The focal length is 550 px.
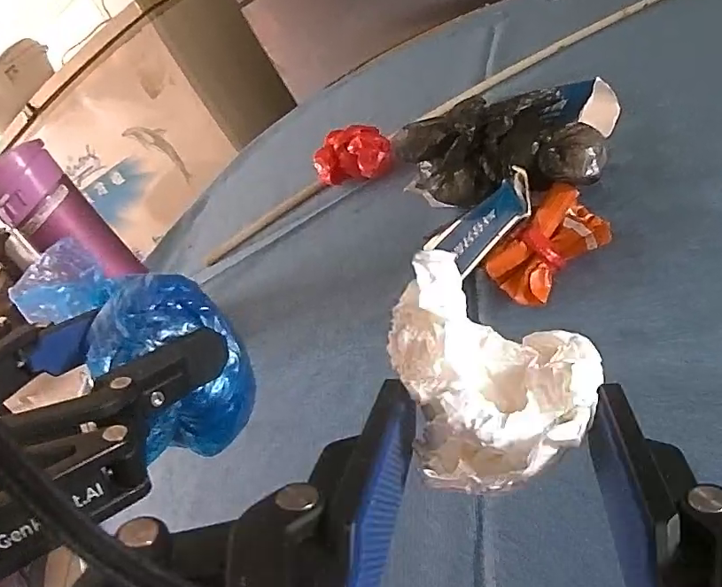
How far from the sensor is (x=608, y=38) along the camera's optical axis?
0.446 meters

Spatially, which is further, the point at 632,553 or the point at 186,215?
the point at 186,215

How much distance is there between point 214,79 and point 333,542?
118.1cm

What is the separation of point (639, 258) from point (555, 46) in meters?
0.315

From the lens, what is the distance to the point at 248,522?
0.081m

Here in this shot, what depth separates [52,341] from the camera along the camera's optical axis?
0.641ft

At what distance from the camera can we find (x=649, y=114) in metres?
0.334

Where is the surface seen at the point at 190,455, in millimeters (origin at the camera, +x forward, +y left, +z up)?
(357, 123, -112)

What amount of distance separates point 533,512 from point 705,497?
14.8cm

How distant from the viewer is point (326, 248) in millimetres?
437

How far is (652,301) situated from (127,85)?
1182 millimetres

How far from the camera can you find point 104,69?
3.502ft

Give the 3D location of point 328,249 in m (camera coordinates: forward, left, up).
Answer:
(0.433, 0.026, 0.035)

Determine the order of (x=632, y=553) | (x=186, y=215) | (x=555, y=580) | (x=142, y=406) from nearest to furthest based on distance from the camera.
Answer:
(x=632, y=553) < (x=142, y=406) < (x=555, y=580) < (x=186, y=215)

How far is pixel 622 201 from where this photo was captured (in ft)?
0.964

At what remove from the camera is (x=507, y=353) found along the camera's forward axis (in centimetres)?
11.5

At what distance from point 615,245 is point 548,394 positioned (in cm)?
20.2

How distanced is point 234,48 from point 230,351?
115.0cm

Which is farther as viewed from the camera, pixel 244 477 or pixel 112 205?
pixel 112 205

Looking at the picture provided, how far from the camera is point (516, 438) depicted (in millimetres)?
104

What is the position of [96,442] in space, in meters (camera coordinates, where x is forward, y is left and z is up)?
(0.129, 0.072, -0.039)

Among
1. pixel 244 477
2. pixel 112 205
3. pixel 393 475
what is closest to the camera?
pixel 393 475

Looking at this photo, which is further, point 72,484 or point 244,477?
point 244,477
